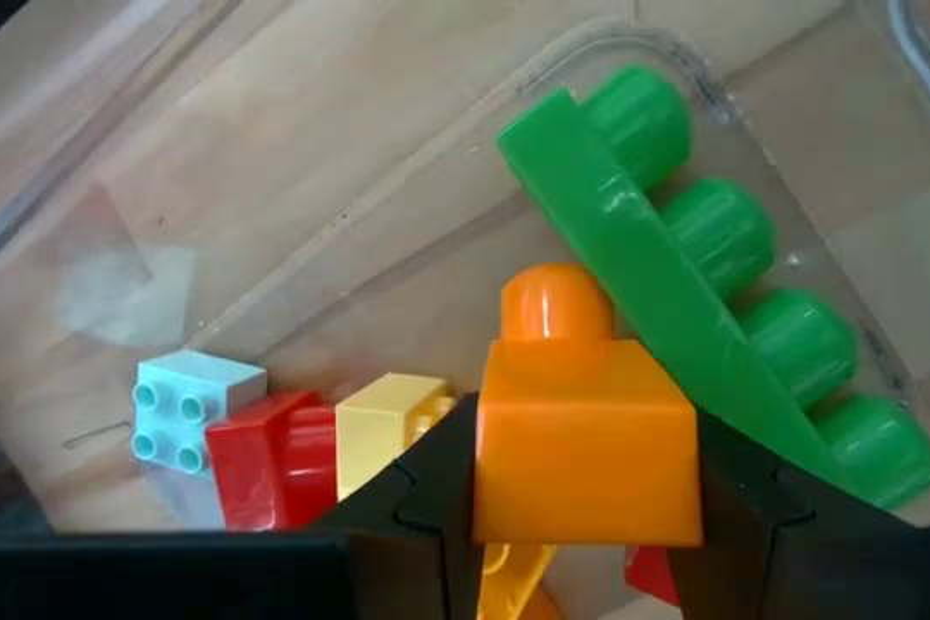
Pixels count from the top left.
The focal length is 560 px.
<question>how wide would u say the orange brick at (582, 440) is
No need to be exact.</question>
<answer>0.03m</answer>
<question>At what distance from the camera does the long green brick at (713, 309) appear? No need to be exact.</question>
<answer>0.12m</answer>
<question>Estimate, in the real 3D scene, the distance from the red brick at (274, 465) to the pale blue brick at (185, 407). No need to be exact.</question>
<answer>0.04m</answer>
<question>Distance from the long green brick at (713, 309) to the yellow brick at (390, 422)? No need to be exact.</question>
<answer>0.08m</answer>
<question>Give me the range from the camera to the yellow brick at (390, 422). No need to be exact.</question>
<answer>0.13m</answer>
